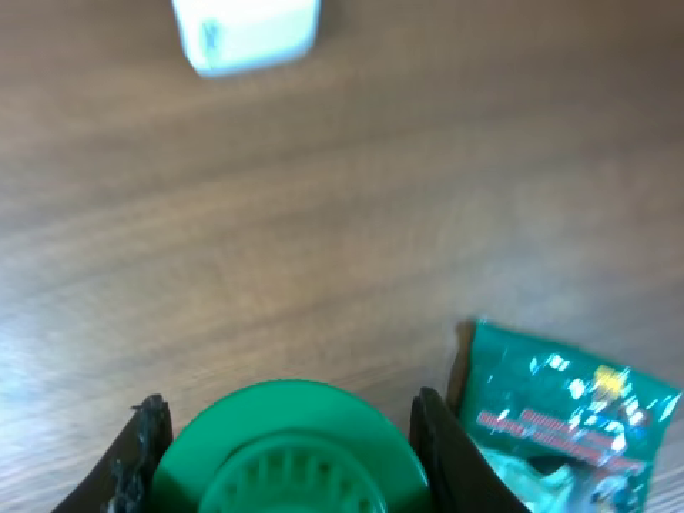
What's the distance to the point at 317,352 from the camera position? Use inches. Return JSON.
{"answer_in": 11.4}
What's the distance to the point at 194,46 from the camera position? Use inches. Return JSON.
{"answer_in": 11.2}
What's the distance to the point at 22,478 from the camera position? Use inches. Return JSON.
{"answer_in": 9.5}
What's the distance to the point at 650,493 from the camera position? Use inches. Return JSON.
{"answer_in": 12.5}
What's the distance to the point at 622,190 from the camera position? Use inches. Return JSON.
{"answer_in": 14.3}
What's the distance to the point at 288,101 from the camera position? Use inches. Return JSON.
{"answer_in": 12.7}
